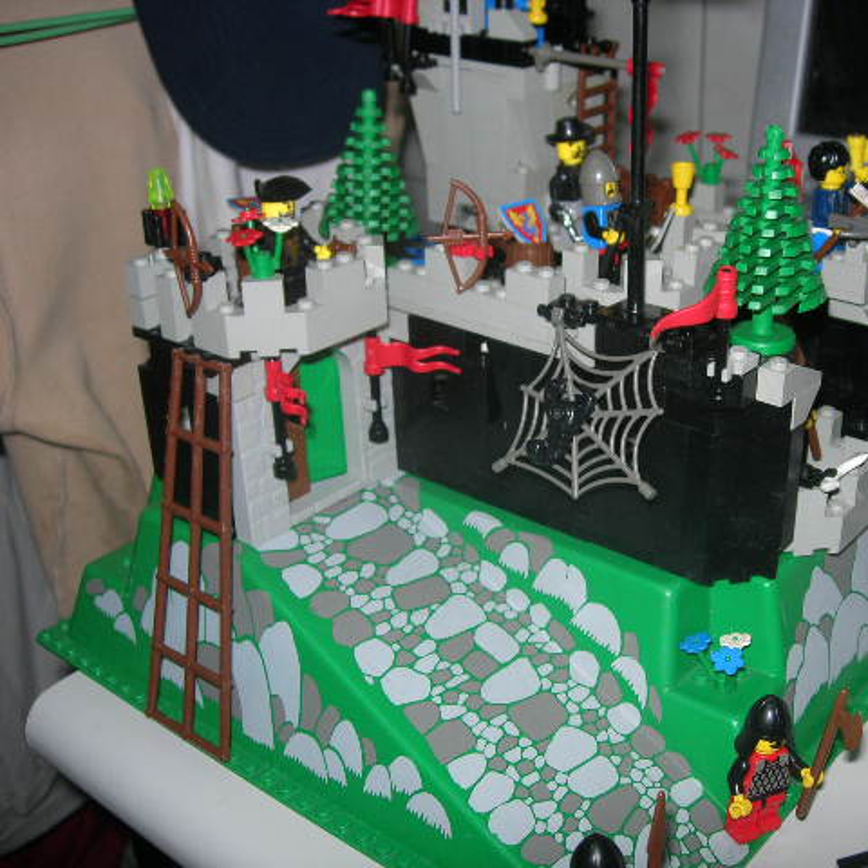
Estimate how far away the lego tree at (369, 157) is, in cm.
43.8
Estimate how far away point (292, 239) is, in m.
0.411
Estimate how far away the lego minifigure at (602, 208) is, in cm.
41.3
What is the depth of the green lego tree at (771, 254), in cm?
36.2
